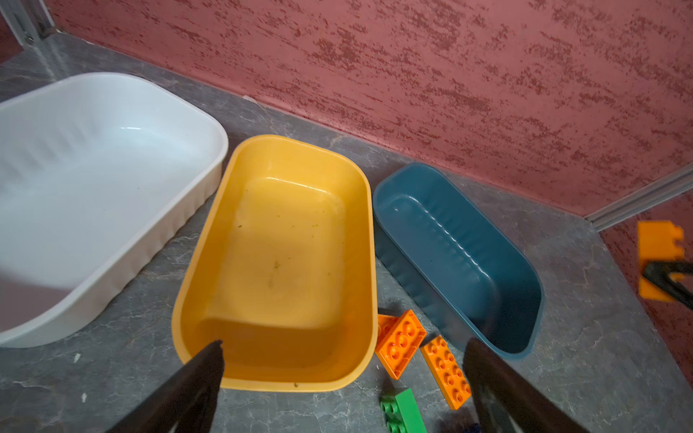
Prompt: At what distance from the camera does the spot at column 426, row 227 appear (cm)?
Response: 39.7 centimeters

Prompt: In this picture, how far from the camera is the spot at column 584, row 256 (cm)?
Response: 52.4 centimeters

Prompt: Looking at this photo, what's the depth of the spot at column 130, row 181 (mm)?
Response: 273 millimeters

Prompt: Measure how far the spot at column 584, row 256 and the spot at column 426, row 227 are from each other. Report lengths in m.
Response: 0.410 meters

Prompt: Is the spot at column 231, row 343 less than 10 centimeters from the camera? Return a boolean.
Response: False

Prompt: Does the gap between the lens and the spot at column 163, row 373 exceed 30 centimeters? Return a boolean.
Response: False

